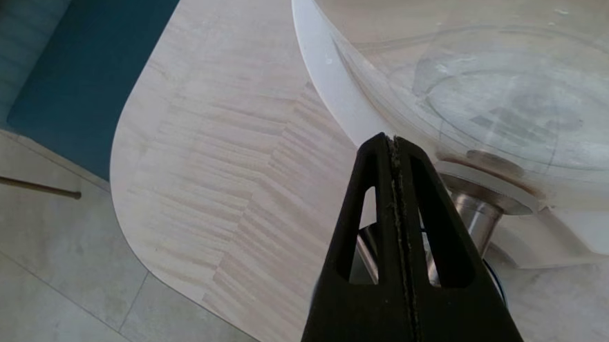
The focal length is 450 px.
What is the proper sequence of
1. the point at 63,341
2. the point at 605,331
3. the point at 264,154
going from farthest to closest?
the point at 63,341 → the point at 264,154 → the point at 605,331

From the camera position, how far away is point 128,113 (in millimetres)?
496

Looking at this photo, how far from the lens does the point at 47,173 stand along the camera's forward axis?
1.625 metres

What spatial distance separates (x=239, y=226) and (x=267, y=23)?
0.677 ft

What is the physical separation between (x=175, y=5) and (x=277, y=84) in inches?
21.62

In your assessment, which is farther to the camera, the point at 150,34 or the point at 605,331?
the point at 150,34

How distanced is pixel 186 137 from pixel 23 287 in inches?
55.45

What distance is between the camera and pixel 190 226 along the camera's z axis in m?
0.436

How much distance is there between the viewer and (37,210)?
1601 mm

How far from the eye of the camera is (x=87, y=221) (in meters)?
1.507

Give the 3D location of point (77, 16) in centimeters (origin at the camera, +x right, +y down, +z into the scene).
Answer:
(-46.6, -32.0, 97.1)

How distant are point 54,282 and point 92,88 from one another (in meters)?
0.878

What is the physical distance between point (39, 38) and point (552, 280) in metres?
1.027

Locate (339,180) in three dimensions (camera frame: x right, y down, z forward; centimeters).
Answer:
(3.0, 0.9, 39.1)

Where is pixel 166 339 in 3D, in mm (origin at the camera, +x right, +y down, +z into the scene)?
(-385, 476, 1301)

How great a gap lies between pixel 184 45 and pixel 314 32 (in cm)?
37.0

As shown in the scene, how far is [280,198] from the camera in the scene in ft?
1.338

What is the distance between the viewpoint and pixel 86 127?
0.892 metres

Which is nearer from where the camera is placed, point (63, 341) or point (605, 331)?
point (605, 331)

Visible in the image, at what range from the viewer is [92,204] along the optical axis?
1516 millimetres

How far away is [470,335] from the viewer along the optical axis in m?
0.070

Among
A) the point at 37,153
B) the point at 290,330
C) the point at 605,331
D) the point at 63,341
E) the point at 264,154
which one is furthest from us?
the point at 37,153
